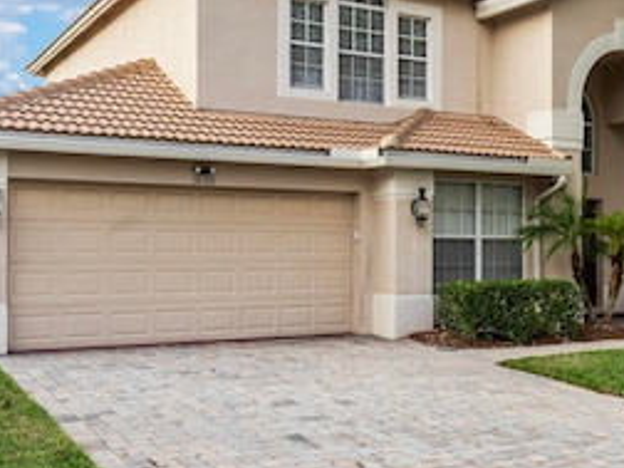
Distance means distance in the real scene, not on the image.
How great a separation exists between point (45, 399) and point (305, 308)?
234 inches

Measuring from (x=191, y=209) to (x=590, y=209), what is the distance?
8.27m

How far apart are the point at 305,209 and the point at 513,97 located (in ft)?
15.1

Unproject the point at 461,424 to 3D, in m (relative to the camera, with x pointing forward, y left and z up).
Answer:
(8.15, -1.38, -1.74)

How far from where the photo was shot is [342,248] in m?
15.1

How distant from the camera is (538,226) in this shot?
1490 centimetres

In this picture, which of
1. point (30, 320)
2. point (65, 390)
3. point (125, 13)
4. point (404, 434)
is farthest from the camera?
point (125, 13)

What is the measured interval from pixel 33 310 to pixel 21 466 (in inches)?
264

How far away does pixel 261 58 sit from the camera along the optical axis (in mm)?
15000

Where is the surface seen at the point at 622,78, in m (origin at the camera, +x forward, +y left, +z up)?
(17.27, -6.15, 3.09)

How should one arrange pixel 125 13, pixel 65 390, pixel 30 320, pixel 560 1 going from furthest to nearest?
pixel 125 13 → pixel 560 1 → pixel 30 320 → pixel 65 390

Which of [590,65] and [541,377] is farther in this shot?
[590,65]

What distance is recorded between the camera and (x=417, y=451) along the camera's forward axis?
23.5ft

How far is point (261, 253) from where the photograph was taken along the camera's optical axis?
47.3ft

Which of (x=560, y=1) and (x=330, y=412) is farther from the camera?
(x=560, y=1)

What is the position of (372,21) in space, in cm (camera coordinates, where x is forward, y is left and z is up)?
(1579, -109, 374)

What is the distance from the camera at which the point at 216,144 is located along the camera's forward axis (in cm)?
1339

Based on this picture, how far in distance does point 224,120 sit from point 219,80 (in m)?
0.76

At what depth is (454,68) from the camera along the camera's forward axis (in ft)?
53.9

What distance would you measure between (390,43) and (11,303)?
24.9ft

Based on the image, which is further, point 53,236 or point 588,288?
point 588,288

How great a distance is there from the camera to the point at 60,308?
43.1 ft

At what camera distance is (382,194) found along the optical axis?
14662mm
